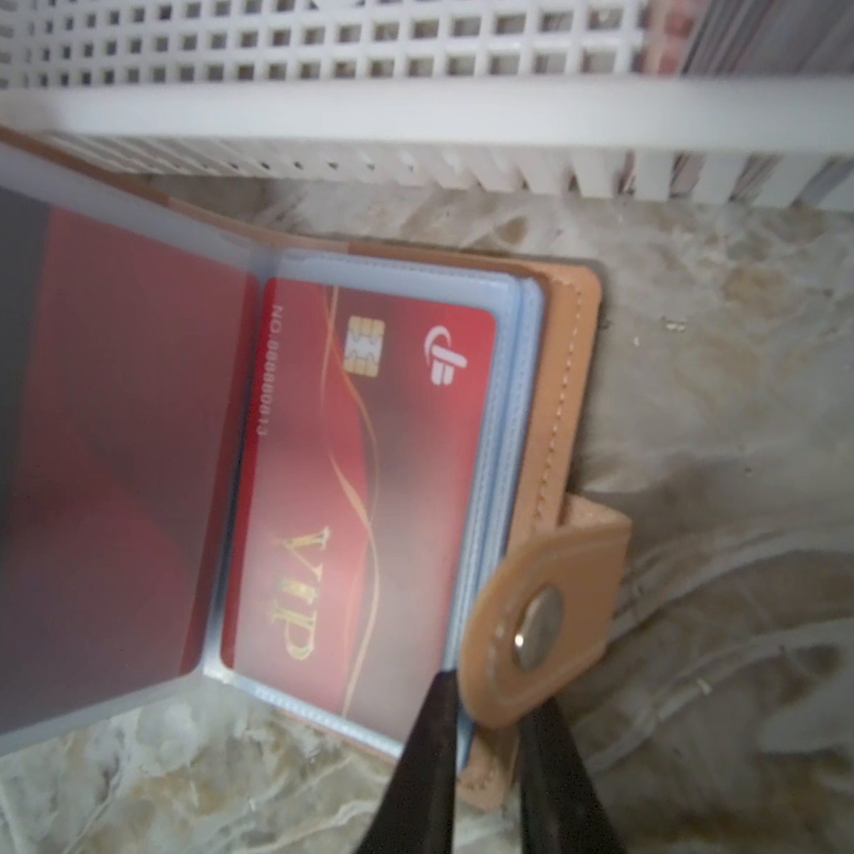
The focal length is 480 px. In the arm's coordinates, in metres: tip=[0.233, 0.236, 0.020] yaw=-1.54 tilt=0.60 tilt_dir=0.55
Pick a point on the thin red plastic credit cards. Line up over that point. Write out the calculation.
Thin red plastic credit cards: at (363, 480)
Going straight down, the gripper lands at: (500, 684)
Gap right in the image ~ -0.027 m
Gap up in the image ~ 0.040 m
Image right, in the arm's axes = (cos(yaw), sin(yaw)) = (cos(-1.54), sin(-1.54)) = (0.031, -1.000)
Image up, in the arm's axes = (-sin(yaw), cos(yaw)) = (1.000, 0.031)
Move = gap right * image right + gap up * image up = -0.027 * (0.031, -1.000) + 0.040 * (1.000, 0.031) = (0.039, 0.028) m
Target = tip + move = (0.233, 0.236) + (0.039, 0.028) = (0.272, 0.264) m
Distance to move = sqrt(0.039**2 + 0.028**2) = 0.048 m
Already lined up (within 0.02 m)? 0.048 >= 0.02, so no
